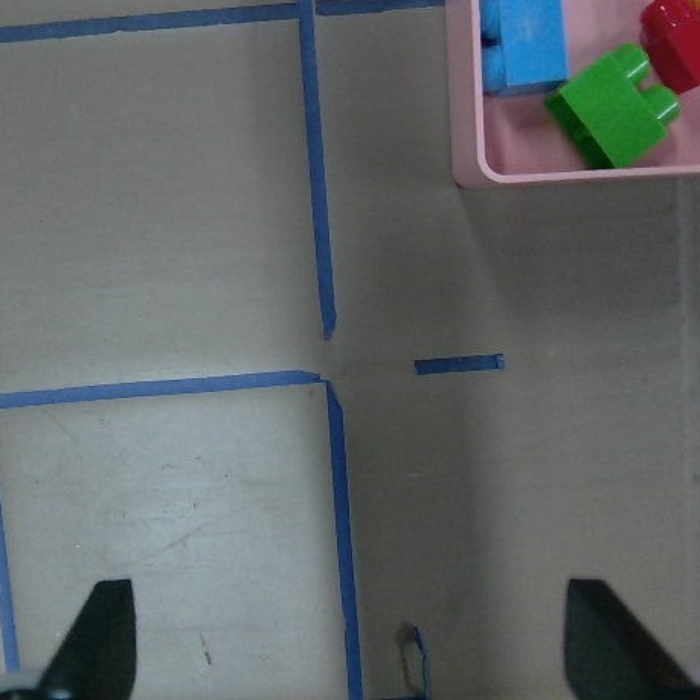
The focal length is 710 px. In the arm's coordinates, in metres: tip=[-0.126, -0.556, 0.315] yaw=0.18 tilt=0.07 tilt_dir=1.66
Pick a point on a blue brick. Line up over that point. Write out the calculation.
Blue brick: pixel (520, 6)
Going straight down, the gripper lands at: (319, 401)
Offset right in the image ≈ 0.123 m
Offset up in the image ≈ 0.242 m
Image right, in the arm's axes = (cos(yaw), sin(yaw)) = (cos(0.18), sin(0.18)) = (0.984, 0.179)
Image up, in the arm's axes = (-sin(yaw), cos(yaw)) = (-0.179, 0.984)
Move = offset right × image right + offset up × image up = 0.123 × (0.984, 0.179) + 0.242 × (-0.179, 0.984) = (0.078, 0.260) m
Target = tip + move = (-0.126, -0.556) + (0.078, 0.260) = (-0.048, -0.296) m
Distance to move = √(0.078² + 0.260²) = 0.271 m
Lined up to begin with (within 0.02 m)? 0.271 ≥ 0.02, so no
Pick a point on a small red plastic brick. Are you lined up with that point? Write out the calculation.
Small red plastic brick: pixel (687, 43)
Going straight down, the gripper lands at: (319, 401)
Offset right in the image ≈ 0.225 m
Offset up in the image ≈ 0.219 m
Image right, in the arm's axes = (cos(yaw), sin(yaw)) = (cos(0.18), sin(0.18)) = (0.984, 0.179)
Image up, in the arm's axes = (-sin(yaw), cos(yaw)) = (-0.179, 0.984)
Move = offset right × image right + offset up × image up = 0.225 × (0.984, 0.179) + 0.219 × (-0.179, 0.984) = (0.182, 0.256) m
Target = tip + move = (-0.126, -0.556) + (0.182, 0.256) = (0.056, -0.300) m
Distance to move = √(0.182² + 0.256²) = 0.314 m
Lined up (within 0.02 m)? 0.314 ≥ 0.02, so no
